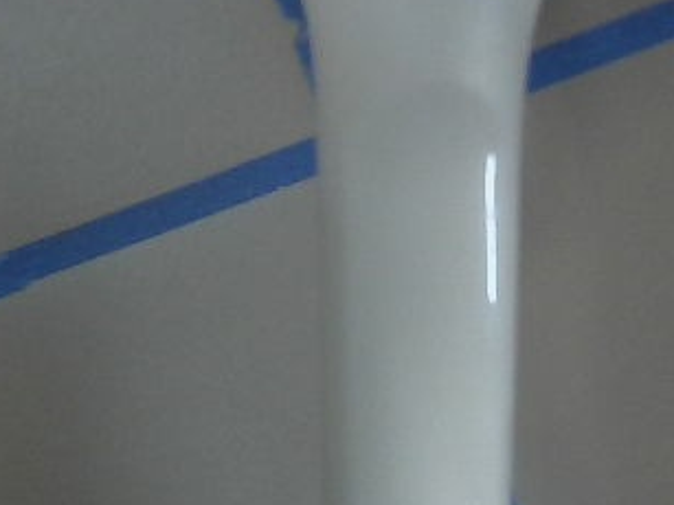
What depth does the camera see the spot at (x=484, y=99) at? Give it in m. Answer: 0.119 m
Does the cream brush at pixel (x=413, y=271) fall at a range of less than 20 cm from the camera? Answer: yes
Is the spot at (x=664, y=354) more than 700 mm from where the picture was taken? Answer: no
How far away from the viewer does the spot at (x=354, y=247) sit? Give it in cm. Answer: 12.4 cm
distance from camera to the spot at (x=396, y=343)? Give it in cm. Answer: 12.5 cm
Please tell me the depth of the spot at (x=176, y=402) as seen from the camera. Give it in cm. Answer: 27.2 cm
